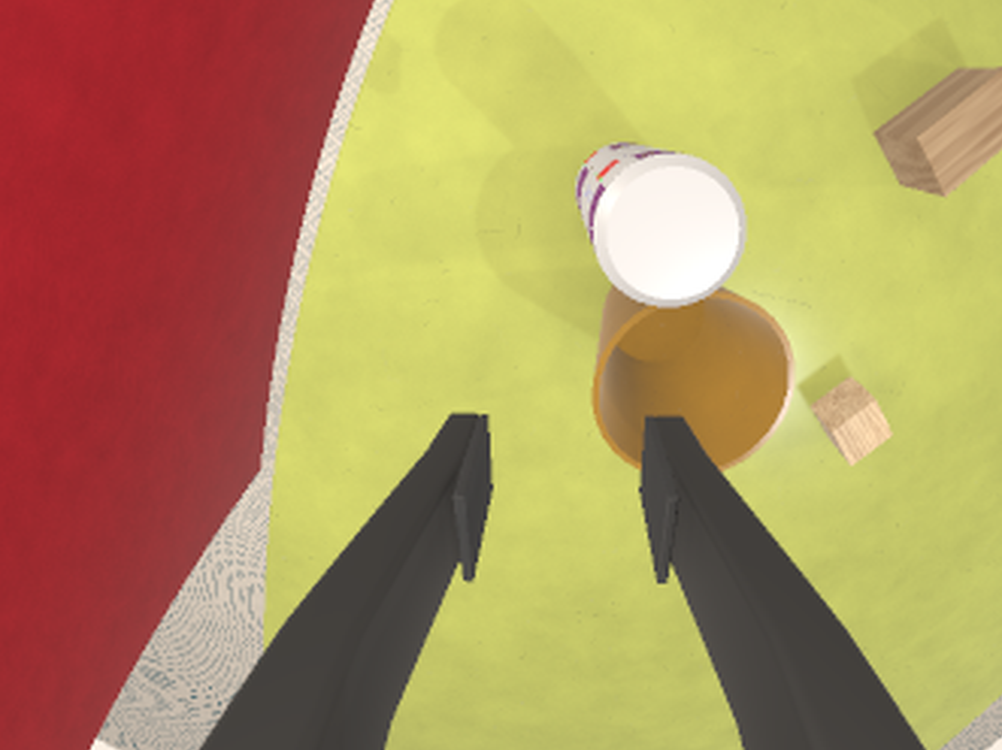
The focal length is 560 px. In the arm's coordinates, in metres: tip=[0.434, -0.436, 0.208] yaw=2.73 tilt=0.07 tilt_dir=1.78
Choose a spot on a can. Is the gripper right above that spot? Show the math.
Can: pixel (661, 222)
Going straight down, the gripper lands at: (556, 271)
Offset right in the picture ≈ 0.032 m
Offset up in the picture ≈ 0.052 m
Picture right, in the arm's axes = (cos(yaw), sin(yaw)) = (cos(2.73), sin(2.73)) = (-0.916, 0.400)
Picture up, in the arm's axes = (-sin(yaw), cos(yaw)) = (-0.400, -0.916)
Move = offset right * picture right + offset up * picture up = 0.032 * (-0.916, 0.400) + 0.052 * (-0.400, -0.916) = (-0.050, -0.035) m
New position = tip + move = (0.434, -0.436) + (-0.050, -0.035) = (0.384, -0.471) m
Distance to move = sqrt((-0.050)^2 + (-0.035)^2) = 0.061 m
Lined up (within 0.02 m)? 0.061 >= 0.02, so no
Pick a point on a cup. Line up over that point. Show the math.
Cup: pixel (691, 373)
Going straight down, the gripper lands at: (556, 271)
Offset right in the picture ≈ 0.078 m
Offset up in the picture ≈ -0.052 m
Picture right, in the arm's axes = (cos(yaw), sin(yaw)) = (cos(2.73), sin(2.73)) = (-0.916, 0.400)
Picture up, in the arm's axes = (-sin(yaw), cos(yaw)) = (-0.400, -0.916)
Move = offset right * picture right + offset up * picture up = 0.078 * (-0.916, 0.400) + (-0.052) * (-0.400, -0.916) = (-0.051, 0.079) m
New position = tip + move = (0.434, -0.436) + (-0.051, 0.079) = (0.383, -0.357) m
Distance to move = sqrt((-0.051)^2 + 0.079^2) = 0.094 m
Lined up to begin with (within 0.02 m)? 0.094 >= 0.02, so no
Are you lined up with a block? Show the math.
Block: pixel (952, 128)
Going straight down, the gripper lands at: (556, 271)
Offset right in the picture ≈ 0.214 m
Offset up in the picture ≈ 0.104 m
Picture right, in the arm's axes = (cos(yaw), sin(yaw)) = (cos(2.73), sin(2.73)) = (-0.916, 0.400)
Picture up, in the arm's axes = (-sin(yaw), cos(yaw)) = (-0.400, -0.916)
Move = offset right * picture right + offset up * picture up = 0.214 * (-0.916, 0.400) + 0.104 * (-0.400, -0.916) = (-0.238, -0.010) m
New position = tip + move = (0.434, -0.436) + (-0.238, -0.010) = (0.196, -0.446) m
Distance to move = sqrt((-0.238)^2 + (-0.010)^2) = 0.238 m
Lined up (within 0.02 m)? 0.238 >= 0.02, so no
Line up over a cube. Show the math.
Cube: pixel (852, 418)
Going straight down, the gripper lands at: (556, 271)
Offset right in the picture ≈ 0.187 m
Offset up in the picture ≈ -0.081 m
Picture right, in the arm's axes = (cos(yaw), sin(yaw)) = (cos(2.73), sin(2.73)) = (-0.916, 0.400)
Picture up, in the arm's axes = (-sin(yaw), cos(yaw)) = (-0.400, -0.916)
Move = offset right * picture right + offset up * picture up = 0.187 * (-0.916, 0.400) + (-0.081) * (-0.400, -0.916) = (-0.139, 0.149) m
New position = tip + move = (0.434, -0.436) + (-0.139, 0.149) = (0.295, -0.287) m
Distance to move = sqrt((-0.139)^2 + 0.149^2) = 0.204 m
Lined up to begin with (within 0.02 m)? 0.204 >= 0.02, so no
